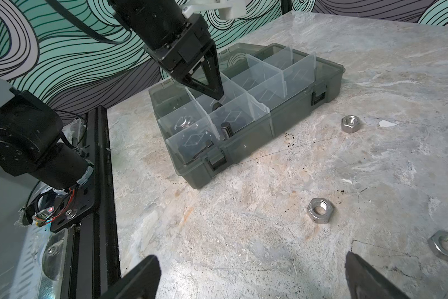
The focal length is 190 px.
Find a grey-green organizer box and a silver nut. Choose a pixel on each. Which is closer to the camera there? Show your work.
Grey-green organizer box: at (273, 91), depth ≈ 32.9 cm
Silver nut: at (447, 245), depth ≈ 16.7 cm
Depths: 16.7 < 32.9
Closer to the camera: silver nut
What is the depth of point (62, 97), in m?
0.52
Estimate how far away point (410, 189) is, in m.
0.21
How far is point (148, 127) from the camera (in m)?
0.43
